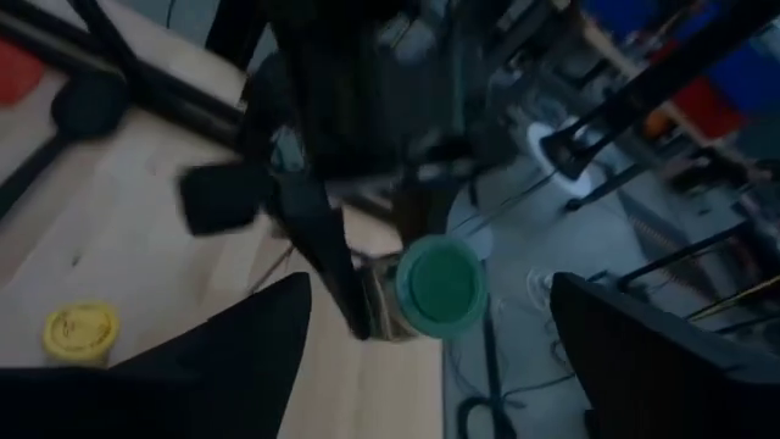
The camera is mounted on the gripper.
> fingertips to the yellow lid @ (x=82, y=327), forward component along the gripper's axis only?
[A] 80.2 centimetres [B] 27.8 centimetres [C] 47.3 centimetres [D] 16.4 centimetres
D
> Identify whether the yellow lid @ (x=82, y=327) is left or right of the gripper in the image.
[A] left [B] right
A
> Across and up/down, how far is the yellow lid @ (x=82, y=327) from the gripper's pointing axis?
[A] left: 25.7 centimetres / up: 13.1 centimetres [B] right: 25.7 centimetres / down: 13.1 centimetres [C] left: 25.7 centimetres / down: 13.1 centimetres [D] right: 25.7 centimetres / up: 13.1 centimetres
C
